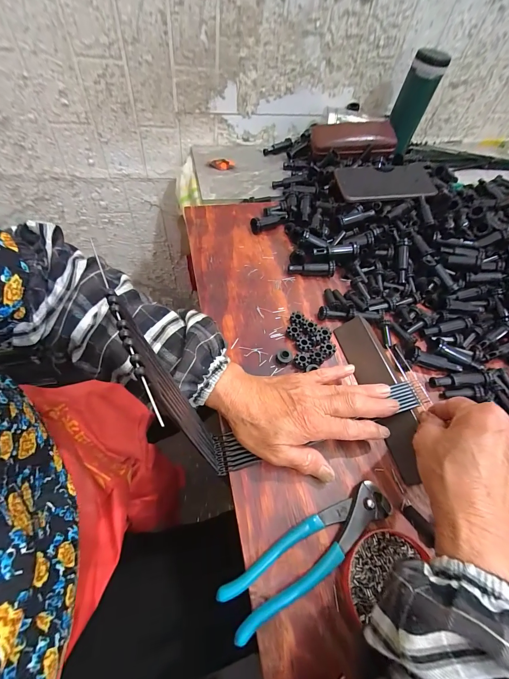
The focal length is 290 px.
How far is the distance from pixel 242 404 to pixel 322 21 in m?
0.67

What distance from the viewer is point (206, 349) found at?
272mm

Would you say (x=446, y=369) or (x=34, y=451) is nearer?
(x=34, y=451)

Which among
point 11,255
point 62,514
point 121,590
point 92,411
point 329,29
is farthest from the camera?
point 329,29

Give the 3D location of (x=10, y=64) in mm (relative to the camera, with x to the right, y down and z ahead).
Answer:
(-394, -444, 468)

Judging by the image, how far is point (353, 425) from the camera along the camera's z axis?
279 mm

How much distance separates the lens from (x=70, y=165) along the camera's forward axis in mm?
613

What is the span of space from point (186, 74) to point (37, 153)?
0.33m

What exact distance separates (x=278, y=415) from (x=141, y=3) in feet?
2.14

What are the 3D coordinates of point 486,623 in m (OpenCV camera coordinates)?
(0.112, 0.137, 0.140)

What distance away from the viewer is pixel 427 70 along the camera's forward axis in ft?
1.66

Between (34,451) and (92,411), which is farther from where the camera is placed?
(92,411)

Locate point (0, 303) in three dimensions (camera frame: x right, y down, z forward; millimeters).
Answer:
(-182, -26, 207)

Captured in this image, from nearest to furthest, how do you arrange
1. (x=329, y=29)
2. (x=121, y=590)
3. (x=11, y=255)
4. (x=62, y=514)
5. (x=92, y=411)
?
(x=11, y=255), (x=62, y=514), (x=121, y=590), (x=92, y=411), (x=329, y=29)

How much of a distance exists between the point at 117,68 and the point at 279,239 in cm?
41.8

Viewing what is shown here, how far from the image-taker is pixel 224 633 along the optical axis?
1.053 feet

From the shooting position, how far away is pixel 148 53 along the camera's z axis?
48.9cm

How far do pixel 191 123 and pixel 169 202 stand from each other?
0.604 feet

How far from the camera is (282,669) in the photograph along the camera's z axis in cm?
21.3

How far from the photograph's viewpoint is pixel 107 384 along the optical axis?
1.592 feet

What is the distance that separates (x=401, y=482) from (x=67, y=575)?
297mm

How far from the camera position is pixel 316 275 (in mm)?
431

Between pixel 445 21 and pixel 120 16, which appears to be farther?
pixel 445 21
